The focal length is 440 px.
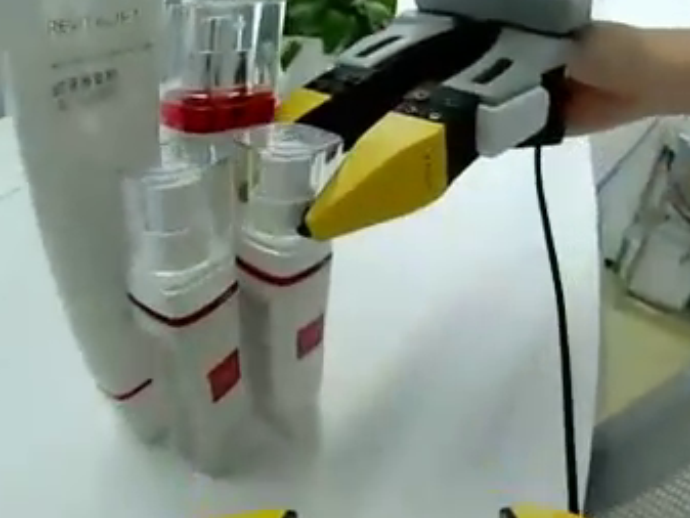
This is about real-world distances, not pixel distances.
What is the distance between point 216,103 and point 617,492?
0.779 feet

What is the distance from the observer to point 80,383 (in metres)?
0.185

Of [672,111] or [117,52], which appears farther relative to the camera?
[672,111]

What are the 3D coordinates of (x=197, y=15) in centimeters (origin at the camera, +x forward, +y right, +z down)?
(12.9, -5.3, -8.6)

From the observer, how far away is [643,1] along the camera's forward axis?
148.9 cm

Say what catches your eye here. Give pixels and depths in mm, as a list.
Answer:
- tall white tube [84,130]: 103 mm
- red-collared pump bottle [220,58]: 142 mm

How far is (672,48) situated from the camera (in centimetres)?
14.9

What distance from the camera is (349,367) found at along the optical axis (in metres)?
0.216

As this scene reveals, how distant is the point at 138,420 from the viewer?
0.151 metres

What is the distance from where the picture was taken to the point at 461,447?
17.7 centimetres

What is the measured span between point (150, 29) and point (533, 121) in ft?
0.438

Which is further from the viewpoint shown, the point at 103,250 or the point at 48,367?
the point at 48,367

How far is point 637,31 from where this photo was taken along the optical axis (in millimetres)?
154

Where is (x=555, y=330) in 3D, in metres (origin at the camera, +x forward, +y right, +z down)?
(0.258, 0.138, 0.045)

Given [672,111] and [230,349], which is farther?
[672,111]

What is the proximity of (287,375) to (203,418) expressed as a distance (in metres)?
0.036

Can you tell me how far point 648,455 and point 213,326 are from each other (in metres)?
0.195

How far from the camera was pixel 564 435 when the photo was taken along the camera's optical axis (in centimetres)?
18.3
